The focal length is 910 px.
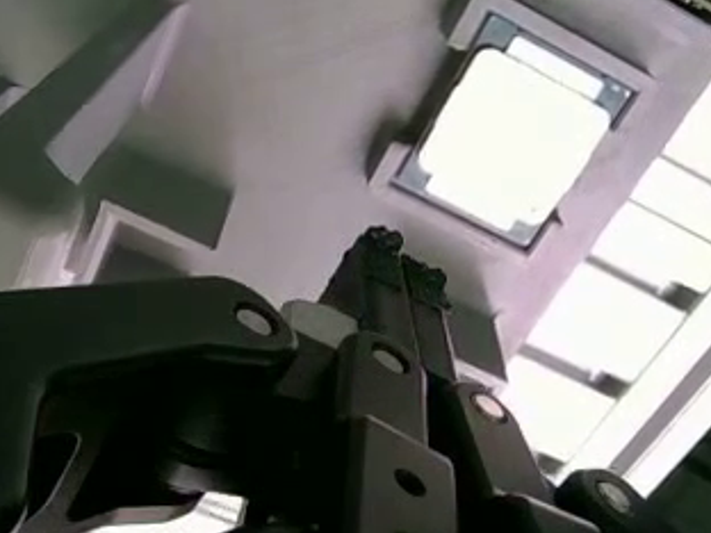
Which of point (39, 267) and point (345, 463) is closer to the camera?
point (345, 463)

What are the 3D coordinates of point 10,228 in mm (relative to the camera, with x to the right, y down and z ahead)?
(-52, -6, 135)

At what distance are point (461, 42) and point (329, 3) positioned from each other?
3.8 centimetres

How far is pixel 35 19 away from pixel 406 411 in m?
0.199

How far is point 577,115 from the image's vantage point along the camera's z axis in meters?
0.255

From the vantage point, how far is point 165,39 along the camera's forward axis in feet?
0.849

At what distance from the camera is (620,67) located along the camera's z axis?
25.3 cm

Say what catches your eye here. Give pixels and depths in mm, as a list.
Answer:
- cpu [513,140]: 258 mm

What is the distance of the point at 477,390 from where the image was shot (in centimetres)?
12.9

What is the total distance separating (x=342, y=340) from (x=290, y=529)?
3.9cm

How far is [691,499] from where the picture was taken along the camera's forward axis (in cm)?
138.0

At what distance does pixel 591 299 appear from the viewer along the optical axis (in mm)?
306

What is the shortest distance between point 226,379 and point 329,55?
0.174 meters

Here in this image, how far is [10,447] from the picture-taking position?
7.5 centimetres

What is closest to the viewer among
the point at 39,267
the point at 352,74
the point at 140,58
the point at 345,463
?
the point at 345,463

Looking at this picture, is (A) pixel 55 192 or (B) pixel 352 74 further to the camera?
(B) pixel 352 74

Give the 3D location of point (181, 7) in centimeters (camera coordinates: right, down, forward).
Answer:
(-4.8, -7.1, 25.6)

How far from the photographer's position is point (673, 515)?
1.395 m
